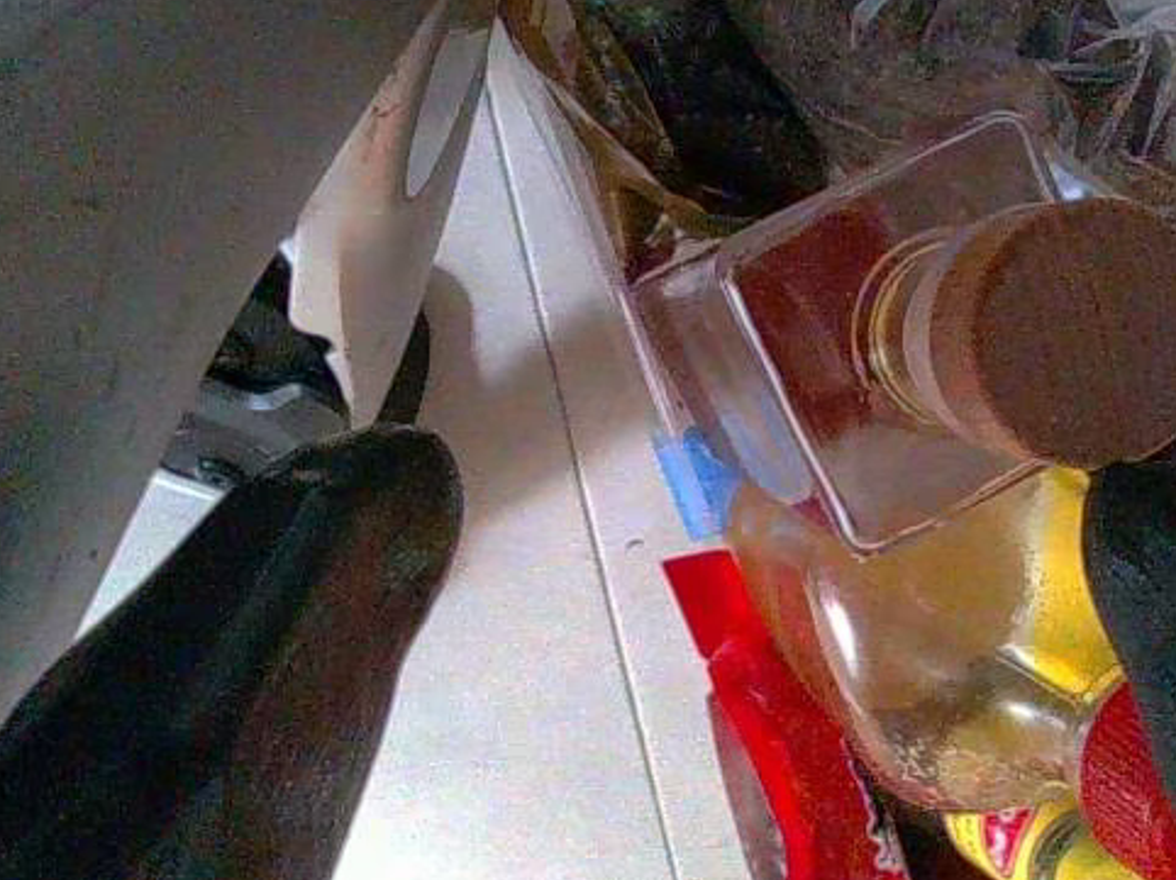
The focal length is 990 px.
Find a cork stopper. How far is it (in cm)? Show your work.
Location: (1077, 310)
Endpoints: (1073, 203), (1073, 464)
Span in pixels = 464 − 203 = 261 px
Real span ≈ 2.7 cm
Depth = focal length × real span ÷ span in pixels = 990 × 2.7 ÷ 261 = 10.2 cm
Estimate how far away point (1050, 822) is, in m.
0.217
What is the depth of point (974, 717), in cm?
17.9
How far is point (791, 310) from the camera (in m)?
0.141
